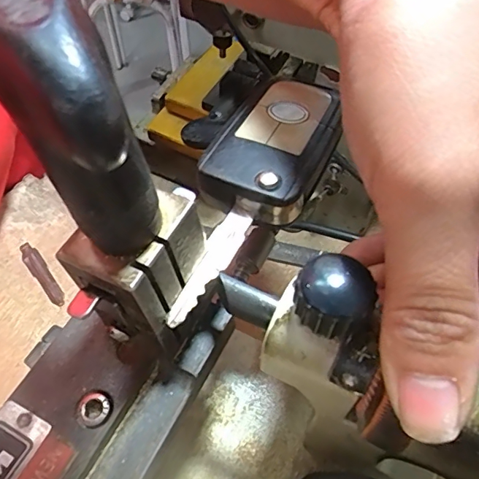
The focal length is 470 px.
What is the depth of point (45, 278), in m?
0.278
